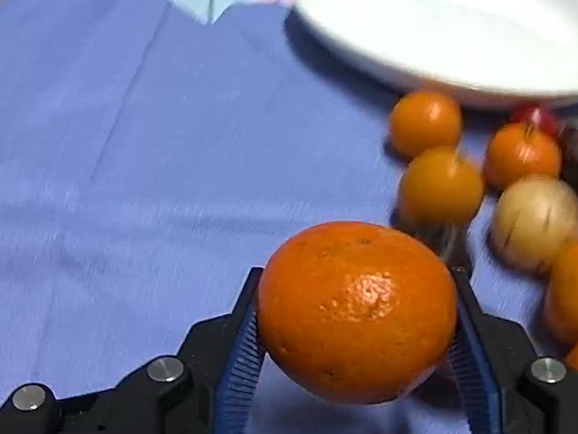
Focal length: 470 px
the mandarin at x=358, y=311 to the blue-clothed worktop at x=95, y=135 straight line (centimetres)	21.2
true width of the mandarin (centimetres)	4.3
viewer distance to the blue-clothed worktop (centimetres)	23.5
